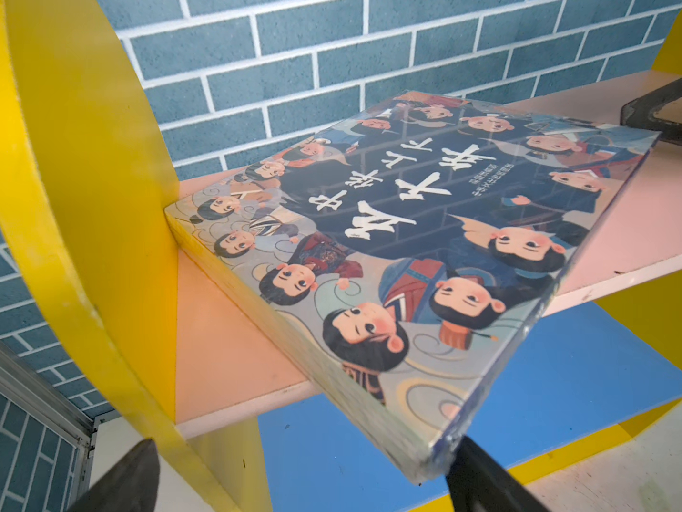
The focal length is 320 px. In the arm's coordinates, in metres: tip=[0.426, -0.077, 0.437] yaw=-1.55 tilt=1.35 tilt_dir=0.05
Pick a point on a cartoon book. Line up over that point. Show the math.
Cartoon book: at (391, 243)
Where the gripper would land: (298, 451)
Error right in the picture ≈ 0.043 m
Error up in the picture ≈ 0.075 m
Picture right, in the arm's axes = (cos(yaw), sin(yaw)) = (cos(-1.55), sin(-1.55)) = (0.021, -1.000)
Picture up, in the arm's axes = (-sin(yaw), cos(yaw)) = (1.000, 0.021)
Move = error right × picture right + error up × picture up = 0.043 × (0.021, -1.000) + 0.075 × (1.000, 0.021) = (0.076, -0.041) m
Goal = tip + move = (0.426, -0.077) + (0.076, -0.041) = (0.502, -0.118) m
Distance to move = √(0.076² + (-0.041)²) = 0.086 m
Lined up to begin with (within 0.02 m)? 0.086 ≥ 0.02, so no
